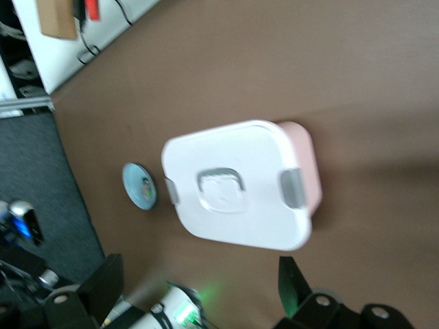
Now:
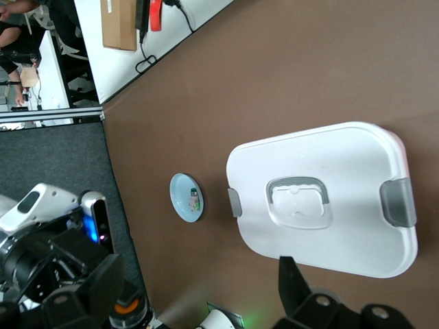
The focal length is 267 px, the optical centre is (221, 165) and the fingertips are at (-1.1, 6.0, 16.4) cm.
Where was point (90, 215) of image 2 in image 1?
[22, 222]
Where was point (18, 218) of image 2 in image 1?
out of view
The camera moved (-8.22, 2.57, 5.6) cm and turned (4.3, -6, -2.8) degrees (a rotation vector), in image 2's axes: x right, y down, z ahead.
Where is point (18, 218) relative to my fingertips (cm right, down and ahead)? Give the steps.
Match in image 1: out of view, so can't triangulate
Estimated depth ~ 26.6 cm
Right of the camera ~ -20.5 cm
Down from the camera ~ 5.3 cm
Offset = (right, down, depth) - fingertips = (-20.5, 5.3, 26.6) - (-1.1, 6.0, 16.4) = (-19.4, -0.7, 10.2) cm
Would the fingertips close on that exact spot? no
